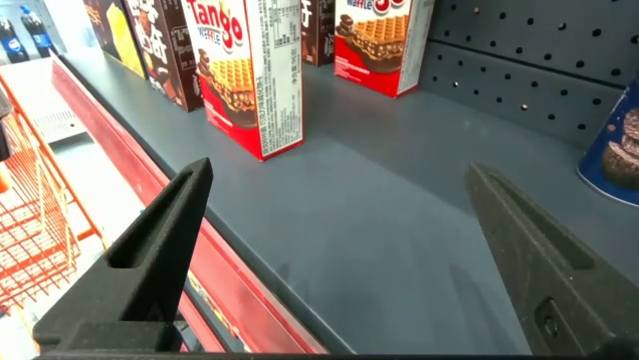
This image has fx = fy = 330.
Going by depth from the camera, is the spot at [102, 291] the nearer one relative to the spot at [513, 231]? yes
Depth reading at the spot at [97, 291]? No need to be exact. Reply in plain English. 7 cm.
distance from camera to the spot at [115, 276]? No need to be exact. Reply in plain English. 7 cm.
What depth would a depth sensor at the camera report for the spot at [136, 253]? No need to be exact. Reply in plain English. Somewhere near 8 cm.
